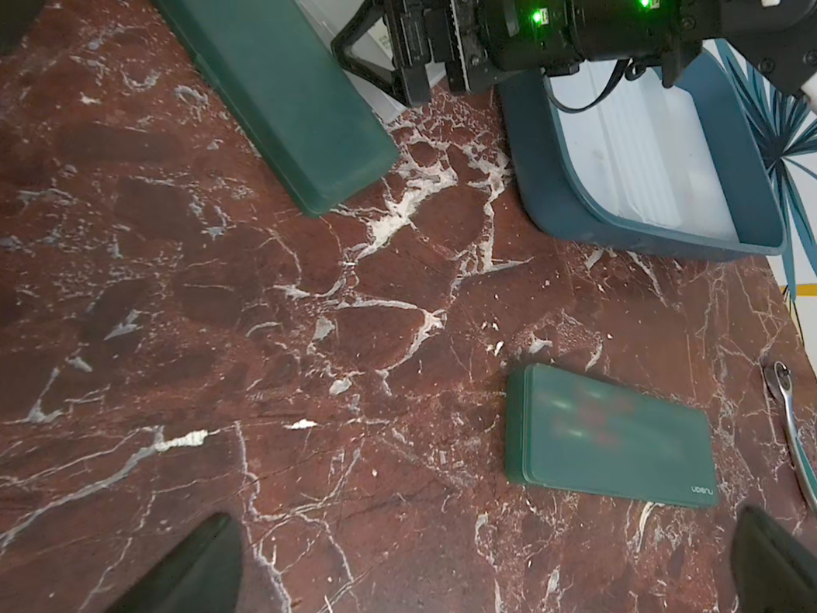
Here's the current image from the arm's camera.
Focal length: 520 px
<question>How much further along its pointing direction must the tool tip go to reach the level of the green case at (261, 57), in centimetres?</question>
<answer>25.5</answer>
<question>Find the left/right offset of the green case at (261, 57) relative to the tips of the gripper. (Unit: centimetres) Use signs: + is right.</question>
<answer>-13.1</answer>
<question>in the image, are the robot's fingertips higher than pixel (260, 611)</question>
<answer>yes</answer>
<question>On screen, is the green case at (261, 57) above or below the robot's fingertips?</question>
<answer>above</answer>
